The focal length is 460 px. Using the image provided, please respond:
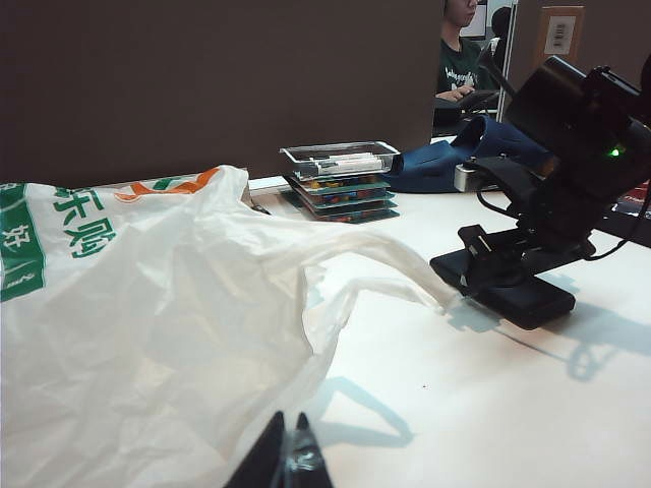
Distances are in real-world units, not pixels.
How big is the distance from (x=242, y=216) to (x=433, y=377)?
210 millimetres

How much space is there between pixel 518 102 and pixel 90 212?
325 mm

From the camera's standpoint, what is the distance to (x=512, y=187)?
16.45 inches

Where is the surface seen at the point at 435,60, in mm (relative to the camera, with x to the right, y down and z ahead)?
(197, -358, 899)

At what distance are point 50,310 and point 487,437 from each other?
27.6 cm

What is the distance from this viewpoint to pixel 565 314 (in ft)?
1.481

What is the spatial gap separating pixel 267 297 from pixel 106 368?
0.298ft

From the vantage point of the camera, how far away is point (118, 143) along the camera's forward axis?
0.688m

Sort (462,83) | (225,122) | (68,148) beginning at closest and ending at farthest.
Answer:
(68,148)
(225,122)
(462,83)

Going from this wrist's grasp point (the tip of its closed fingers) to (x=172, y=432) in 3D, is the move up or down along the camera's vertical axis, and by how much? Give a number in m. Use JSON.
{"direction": "down", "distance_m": 0.061}

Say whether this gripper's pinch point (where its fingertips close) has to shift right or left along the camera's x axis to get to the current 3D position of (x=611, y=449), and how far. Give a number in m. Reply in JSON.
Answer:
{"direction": "right", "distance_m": 0.191}

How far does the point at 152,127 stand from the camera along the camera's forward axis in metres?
0.701

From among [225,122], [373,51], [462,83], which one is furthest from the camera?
[462,83]

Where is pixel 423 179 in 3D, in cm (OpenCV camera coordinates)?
(15.5, -11.4, 80.2)

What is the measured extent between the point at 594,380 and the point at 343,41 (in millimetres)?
652

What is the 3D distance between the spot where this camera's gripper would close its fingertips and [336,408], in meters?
0.257

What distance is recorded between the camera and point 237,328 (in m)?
0.250

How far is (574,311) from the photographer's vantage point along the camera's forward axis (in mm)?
458

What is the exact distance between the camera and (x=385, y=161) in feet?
2.387

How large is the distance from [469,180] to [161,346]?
325mm

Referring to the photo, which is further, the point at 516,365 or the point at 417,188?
the point at 417,188

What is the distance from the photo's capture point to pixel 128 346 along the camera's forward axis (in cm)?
24.9

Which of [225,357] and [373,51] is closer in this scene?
[225,357]

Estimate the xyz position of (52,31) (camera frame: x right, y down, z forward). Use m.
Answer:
(-0.364, -0.277, 0.596)

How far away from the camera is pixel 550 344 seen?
1.344 ft

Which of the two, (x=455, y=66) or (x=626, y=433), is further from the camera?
(x=455, y=66)

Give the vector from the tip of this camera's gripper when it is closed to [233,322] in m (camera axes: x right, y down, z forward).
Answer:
(-0.045, 0.004, 0.156)
